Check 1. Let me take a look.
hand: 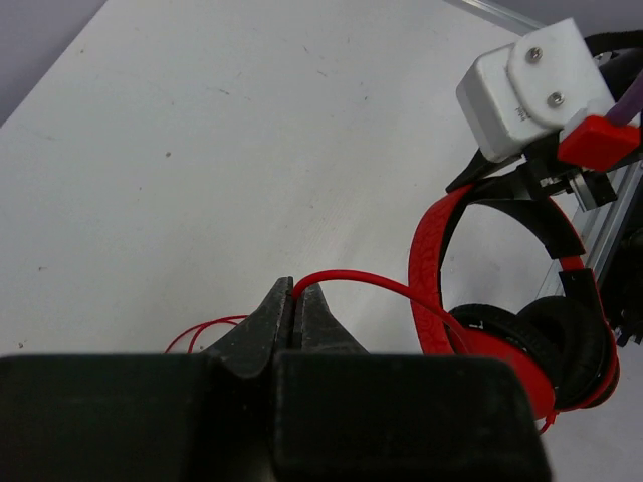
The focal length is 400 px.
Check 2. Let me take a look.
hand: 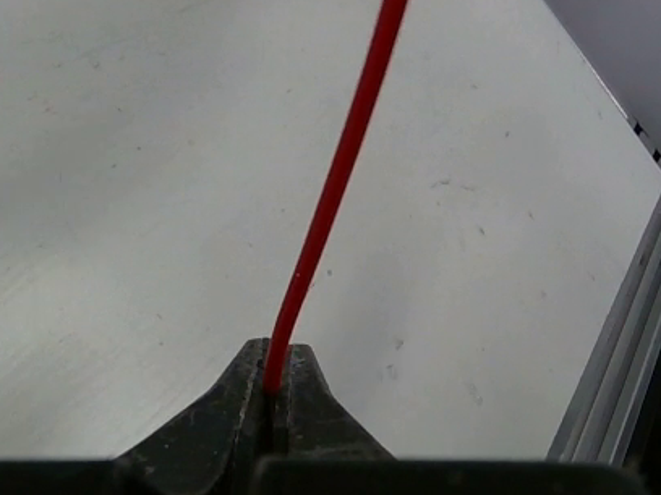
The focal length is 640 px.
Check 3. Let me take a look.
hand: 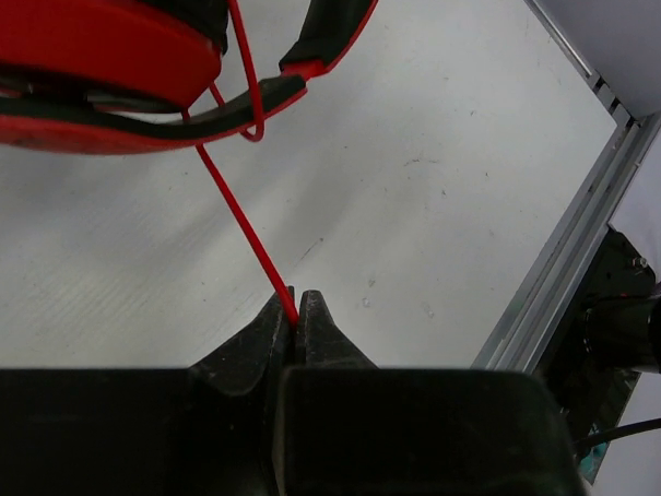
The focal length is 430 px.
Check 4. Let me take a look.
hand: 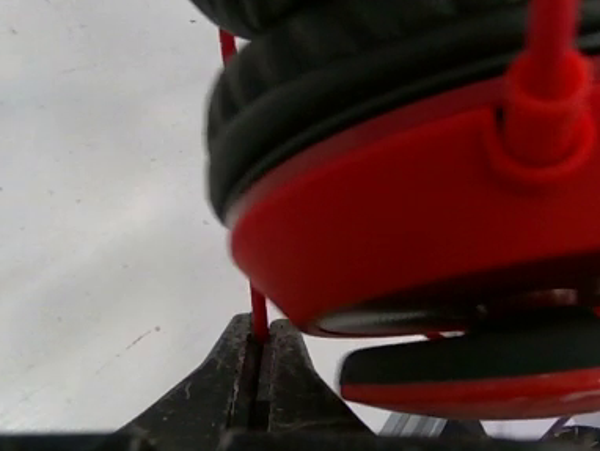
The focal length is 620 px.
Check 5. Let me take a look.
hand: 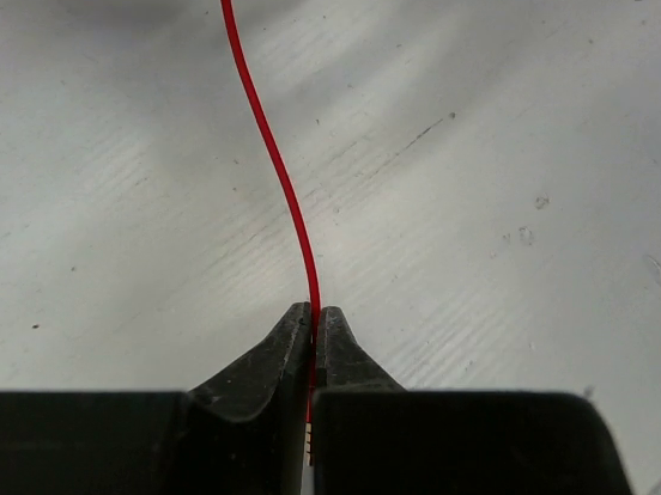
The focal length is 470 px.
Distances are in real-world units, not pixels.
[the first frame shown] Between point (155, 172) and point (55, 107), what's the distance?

About 17.2 centimeters.

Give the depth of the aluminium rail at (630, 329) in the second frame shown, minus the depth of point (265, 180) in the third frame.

13.9 centimeters.

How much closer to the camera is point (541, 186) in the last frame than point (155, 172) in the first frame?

31.9 centimeters.

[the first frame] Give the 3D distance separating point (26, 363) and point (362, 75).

About 55.5 centimeters.

